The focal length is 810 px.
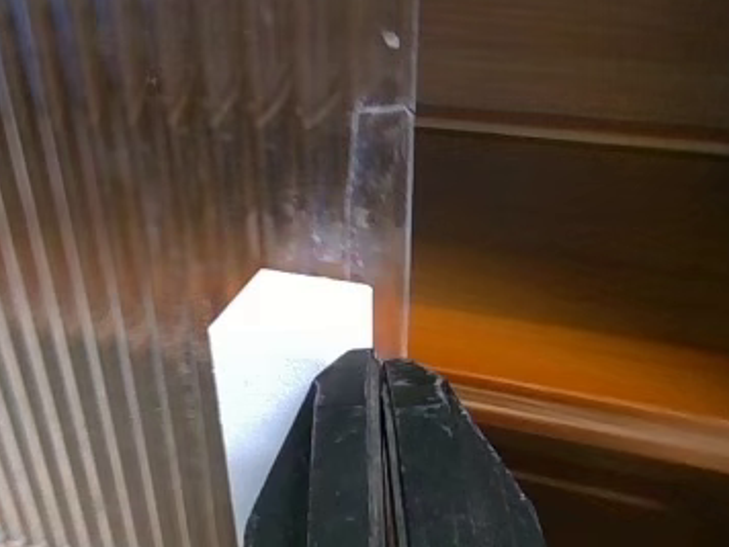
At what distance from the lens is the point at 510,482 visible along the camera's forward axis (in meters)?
0.084

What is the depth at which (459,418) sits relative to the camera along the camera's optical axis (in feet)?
0.308

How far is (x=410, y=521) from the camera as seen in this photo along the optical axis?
0.076m

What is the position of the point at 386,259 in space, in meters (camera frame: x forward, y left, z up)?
(0.126, -0.003, 0.002)

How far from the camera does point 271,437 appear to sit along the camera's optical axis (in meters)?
0.118

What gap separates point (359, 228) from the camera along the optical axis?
0.124 m

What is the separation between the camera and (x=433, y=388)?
10.1 centimetres

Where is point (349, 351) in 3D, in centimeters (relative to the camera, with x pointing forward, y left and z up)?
(11.0, 0.2, -1.1)

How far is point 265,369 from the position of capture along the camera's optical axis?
11.4 cm

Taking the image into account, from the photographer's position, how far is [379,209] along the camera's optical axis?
0.403 feet

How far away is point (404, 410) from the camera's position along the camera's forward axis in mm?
95

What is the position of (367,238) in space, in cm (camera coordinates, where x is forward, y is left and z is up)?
(12.5, 0.0, 0.5)

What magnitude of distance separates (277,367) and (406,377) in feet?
0.065
